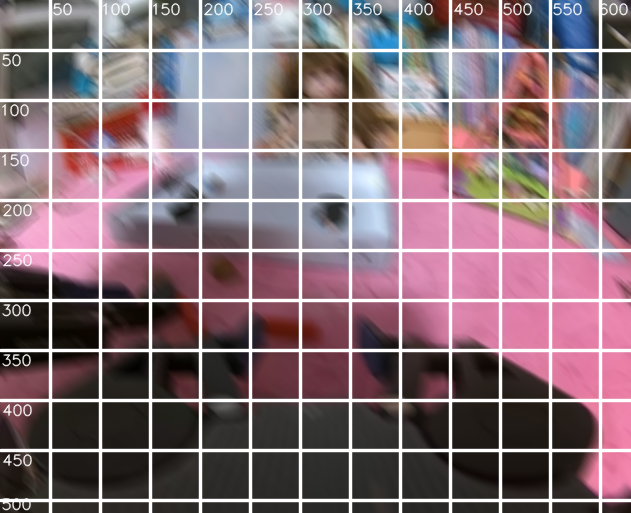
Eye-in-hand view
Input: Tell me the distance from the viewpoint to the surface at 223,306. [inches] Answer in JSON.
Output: {"estimate_in": 8.2}
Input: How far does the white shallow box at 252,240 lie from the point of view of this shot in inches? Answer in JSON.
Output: {"estimate_in": 9.6}
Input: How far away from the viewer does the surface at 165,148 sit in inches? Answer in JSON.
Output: {"estimate_in": 21.1}
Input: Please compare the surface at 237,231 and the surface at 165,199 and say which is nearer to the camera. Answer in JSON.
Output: {"estimate": "surface at 237,231"}
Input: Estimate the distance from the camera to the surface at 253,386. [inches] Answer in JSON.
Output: {"estimate_in": 6.0}
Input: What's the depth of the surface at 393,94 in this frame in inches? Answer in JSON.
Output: {"estimate_in": 19.4}
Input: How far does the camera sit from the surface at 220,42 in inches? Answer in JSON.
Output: {"estimate_in": 18.3}
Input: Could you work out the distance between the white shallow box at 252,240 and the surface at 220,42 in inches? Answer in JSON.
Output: {"estimate_in": 19.3}
